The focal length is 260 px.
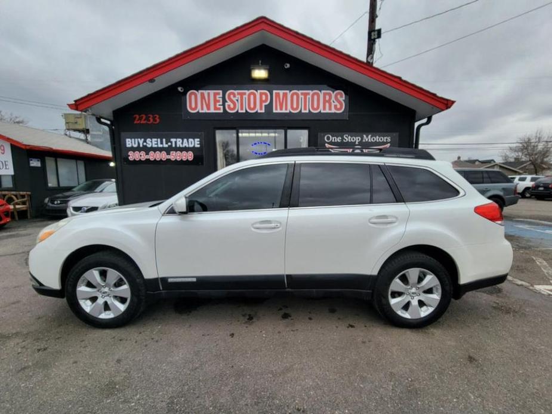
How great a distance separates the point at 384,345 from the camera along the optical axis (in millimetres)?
2559

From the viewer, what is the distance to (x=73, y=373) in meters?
2.23

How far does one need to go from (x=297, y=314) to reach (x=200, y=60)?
512cm

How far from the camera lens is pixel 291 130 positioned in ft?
20.0

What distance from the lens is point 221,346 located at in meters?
2.56

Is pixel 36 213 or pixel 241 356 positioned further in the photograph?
pixel 36 213

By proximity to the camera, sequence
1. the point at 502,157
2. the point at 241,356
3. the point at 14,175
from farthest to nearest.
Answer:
1. the point at 502,157
2. the point at 14,175
3. the point at 241,356

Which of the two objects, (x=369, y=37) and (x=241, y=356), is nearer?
(x=241, y=356)

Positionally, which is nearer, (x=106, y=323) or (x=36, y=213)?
(x=106, y=323)

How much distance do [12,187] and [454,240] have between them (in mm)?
15247

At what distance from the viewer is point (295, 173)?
2855 mm

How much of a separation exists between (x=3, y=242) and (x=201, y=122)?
20.0 feet

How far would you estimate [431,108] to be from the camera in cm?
559

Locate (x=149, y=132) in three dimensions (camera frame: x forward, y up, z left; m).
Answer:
(6.00, 1.71, 2.89)

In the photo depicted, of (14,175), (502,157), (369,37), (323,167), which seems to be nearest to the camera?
(323,167)

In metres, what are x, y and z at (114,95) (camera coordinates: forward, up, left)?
(5.29, 2.24, 3.24)

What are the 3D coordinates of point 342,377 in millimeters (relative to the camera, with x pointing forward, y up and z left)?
(2172, -1409, -548)

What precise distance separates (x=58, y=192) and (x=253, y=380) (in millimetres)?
14302

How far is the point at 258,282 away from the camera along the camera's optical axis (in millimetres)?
2795

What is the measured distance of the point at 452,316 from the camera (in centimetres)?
310

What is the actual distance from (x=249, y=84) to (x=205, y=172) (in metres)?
2.23

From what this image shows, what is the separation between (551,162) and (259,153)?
60015 mm

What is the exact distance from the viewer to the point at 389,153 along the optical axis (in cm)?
304
